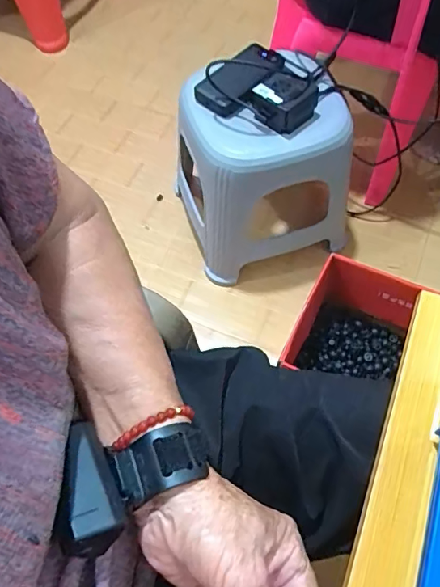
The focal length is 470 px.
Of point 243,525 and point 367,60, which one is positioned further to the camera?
point 367,60

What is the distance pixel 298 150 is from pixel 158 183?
0.457 meters

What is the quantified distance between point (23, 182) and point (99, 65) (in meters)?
1.468

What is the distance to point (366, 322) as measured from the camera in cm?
82.8

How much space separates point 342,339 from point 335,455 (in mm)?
461

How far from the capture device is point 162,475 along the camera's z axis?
270 millimetres

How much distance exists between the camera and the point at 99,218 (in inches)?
13.06

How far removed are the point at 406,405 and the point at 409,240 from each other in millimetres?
762

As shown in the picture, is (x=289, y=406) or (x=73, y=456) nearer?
(x=73, y=456)

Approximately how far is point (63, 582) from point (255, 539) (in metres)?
0.108

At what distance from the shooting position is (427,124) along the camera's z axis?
864mm

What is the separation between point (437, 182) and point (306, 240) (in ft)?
1.521

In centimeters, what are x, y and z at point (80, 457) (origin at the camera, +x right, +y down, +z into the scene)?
(-8.1, 9.5, 27.1)

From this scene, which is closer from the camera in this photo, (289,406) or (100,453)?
(100,453)

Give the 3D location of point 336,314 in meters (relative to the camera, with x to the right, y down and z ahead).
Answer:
(0.210, 0.038, 0.843)

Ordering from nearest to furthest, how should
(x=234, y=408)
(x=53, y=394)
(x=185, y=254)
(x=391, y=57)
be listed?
(x=53, y=394) → (x=234, y=408) → (x=391, y=57) → (x=185, y=254)

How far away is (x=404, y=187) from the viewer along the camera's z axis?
3.467ft

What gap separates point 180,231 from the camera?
1.029 m

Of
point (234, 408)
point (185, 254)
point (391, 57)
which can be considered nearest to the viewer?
point (234, 408)

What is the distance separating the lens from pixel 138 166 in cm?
114.1

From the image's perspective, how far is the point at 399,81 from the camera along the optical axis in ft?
2.758

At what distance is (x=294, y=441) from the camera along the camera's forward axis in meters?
0.393

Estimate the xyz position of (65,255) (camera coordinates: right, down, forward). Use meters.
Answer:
(-0.101, -0.025, 0.309)
